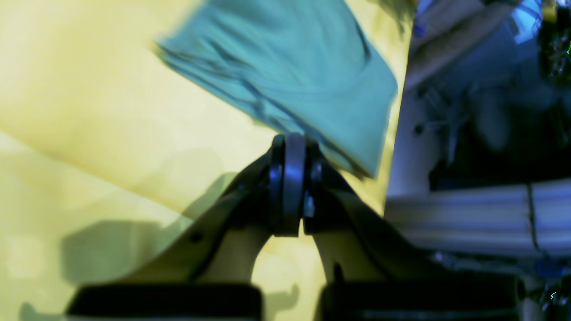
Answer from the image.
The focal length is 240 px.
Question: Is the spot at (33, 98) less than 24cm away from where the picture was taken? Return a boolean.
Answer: true

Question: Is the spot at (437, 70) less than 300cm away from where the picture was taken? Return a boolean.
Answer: true

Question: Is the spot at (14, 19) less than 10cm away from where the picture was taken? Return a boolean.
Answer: false

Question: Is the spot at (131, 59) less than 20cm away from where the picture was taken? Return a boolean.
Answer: true

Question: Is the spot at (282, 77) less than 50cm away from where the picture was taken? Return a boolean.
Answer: true

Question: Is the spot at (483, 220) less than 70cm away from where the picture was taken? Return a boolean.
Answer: true

